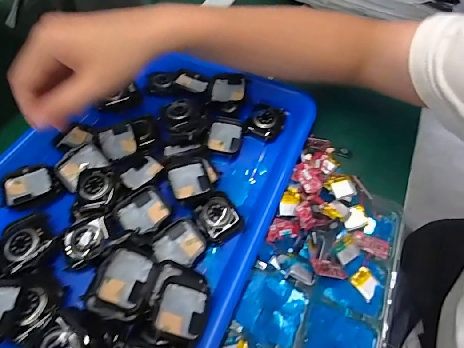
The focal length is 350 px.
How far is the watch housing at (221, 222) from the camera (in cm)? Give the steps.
Endpoints: (204, 199), (230, 238)
Actual size ≈ 4.0 cm
Size in pixels = √((230 - 204)² + (238 - 199)²) = 47 px
Depth = focal length × actual size / size in pixels = 350 × 4.0 / 47 = 29.8 cm
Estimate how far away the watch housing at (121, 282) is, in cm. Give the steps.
Endpoints: (138, 246), (105, 319)
Actual size ≈ 5.9 cm
Size in pixels = √((138 - 105)² + (319 - 246)²) = 80 px
Depth = focal length × actual size / size in pixels = 350 × 5.9 / 80 = 25.8 cm
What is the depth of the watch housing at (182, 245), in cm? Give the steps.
Endpoints: (158, 261), (201, 233)
Actual size ≈ 4.3 cm
Size in pixels = √((201 - 158)² + (261 - 233)²) = 51 px
Depth = focal length × actual size / size in pixels = 350 × 4.3 / 51 = 29.5 cm
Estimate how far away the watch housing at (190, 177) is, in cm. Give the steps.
Endpoints: (169, 186), (209, 172)
Actual size ≈ 3.8 cm
Size in pixels = √((209 - 169)² + (186 - 172)²) = 42 px
Depth = focal length × actual size / size in pixels = 350 × 3.8 / 42 = 31.7 cm
